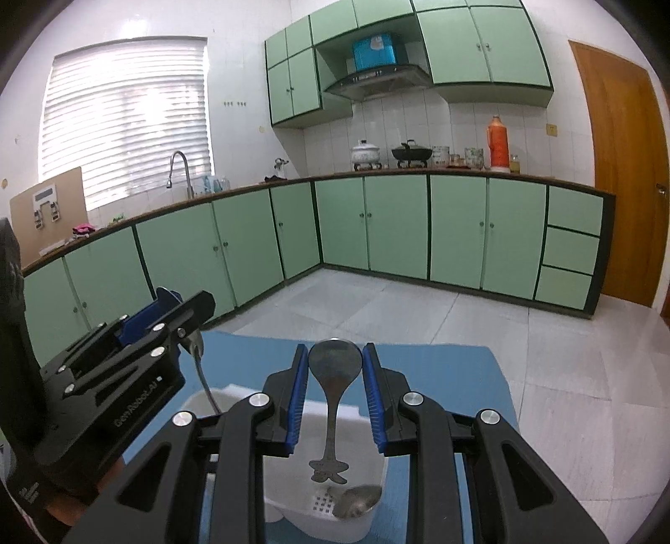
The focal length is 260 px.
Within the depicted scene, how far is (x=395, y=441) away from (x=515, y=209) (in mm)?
1489

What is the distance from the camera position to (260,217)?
1.596 metres

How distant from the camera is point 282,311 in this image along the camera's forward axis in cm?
157.4

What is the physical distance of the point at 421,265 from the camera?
1.630m

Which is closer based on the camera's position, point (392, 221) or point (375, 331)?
point (375, 331)

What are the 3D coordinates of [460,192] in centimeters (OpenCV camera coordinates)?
(71.6, -52.7, 127.2)

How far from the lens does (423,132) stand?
1700 millimetres

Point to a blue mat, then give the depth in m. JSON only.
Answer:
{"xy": [443, 376], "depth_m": 0.312}

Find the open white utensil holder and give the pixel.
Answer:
(369, 517)

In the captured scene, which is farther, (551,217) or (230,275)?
(230,275)

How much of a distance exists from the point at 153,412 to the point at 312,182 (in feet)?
6.649

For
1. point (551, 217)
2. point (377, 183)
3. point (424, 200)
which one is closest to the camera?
point (551, 217)

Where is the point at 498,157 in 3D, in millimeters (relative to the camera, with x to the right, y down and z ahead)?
(911, -716, 1092)

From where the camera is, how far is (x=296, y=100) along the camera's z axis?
1.768m

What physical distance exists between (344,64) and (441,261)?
2.008 metres

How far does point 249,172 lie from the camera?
6.586ft

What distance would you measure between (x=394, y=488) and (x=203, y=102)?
2385mm

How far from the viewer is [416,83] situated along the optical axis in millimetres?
1422

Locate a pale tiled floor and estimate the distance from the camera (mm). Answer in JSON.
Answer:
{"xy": [418, 309], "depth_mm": 1417}

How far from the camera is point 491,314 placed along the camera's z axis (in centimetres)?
126.3
